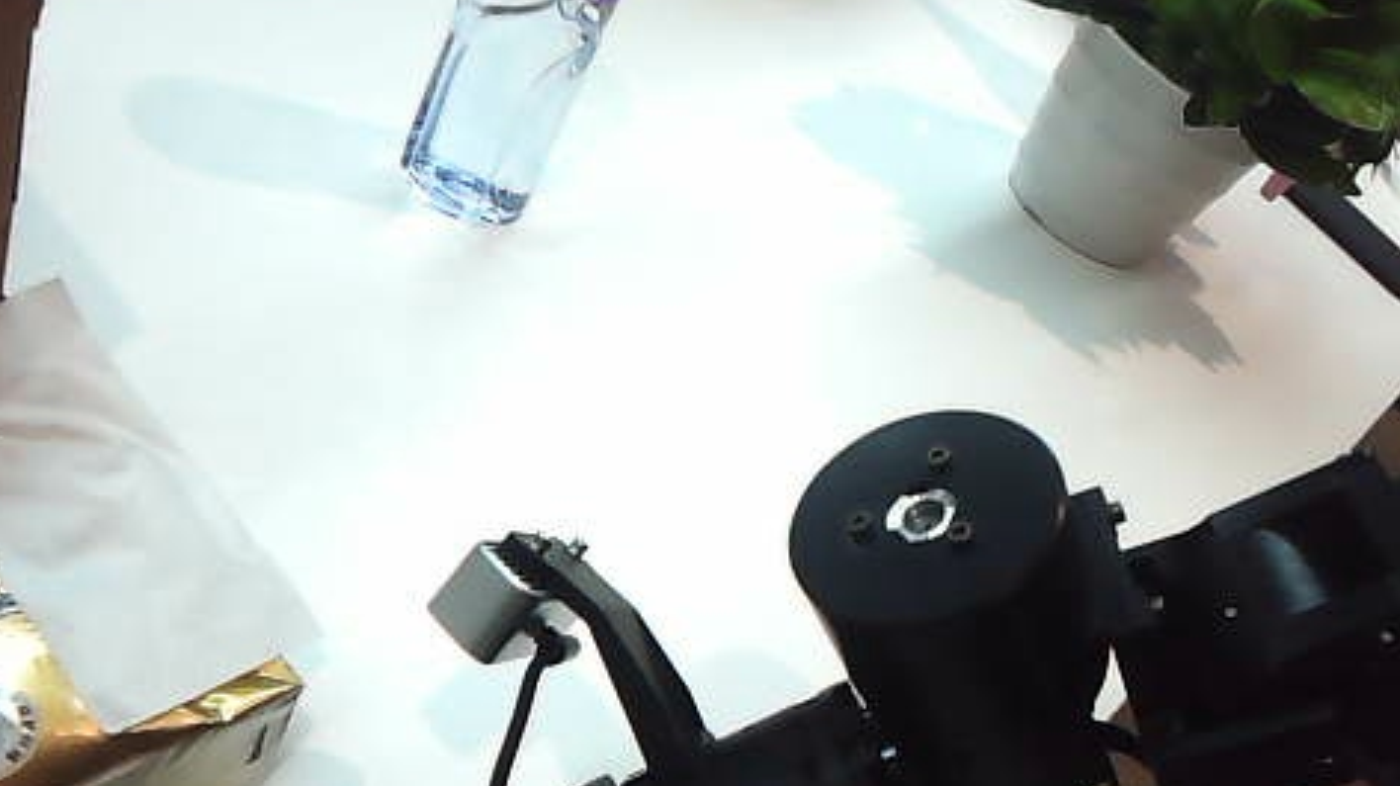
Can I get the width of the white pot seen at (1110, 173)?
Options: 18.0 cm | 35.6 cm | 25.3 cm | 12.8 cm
12.8 cm

